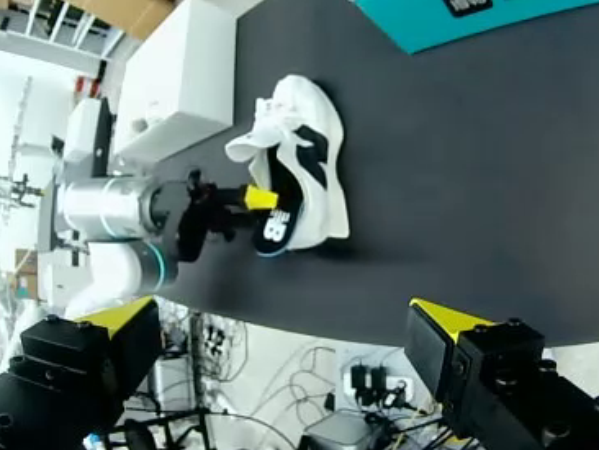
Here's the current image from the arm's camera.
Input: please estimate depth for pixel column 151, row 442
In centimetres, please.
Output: 182.4 cm.
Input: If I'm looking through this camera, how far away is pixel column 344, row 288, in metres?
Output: 0.511 m.
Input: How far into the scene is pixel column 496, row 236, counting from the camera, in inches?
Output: 14.5 in.
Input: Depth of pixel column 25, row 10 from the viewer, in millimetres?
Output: 3282 mm.
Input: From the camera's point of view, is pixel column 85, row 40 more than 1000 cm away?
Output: No.
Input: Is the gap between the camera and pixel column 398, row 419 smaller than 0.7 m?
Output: No.
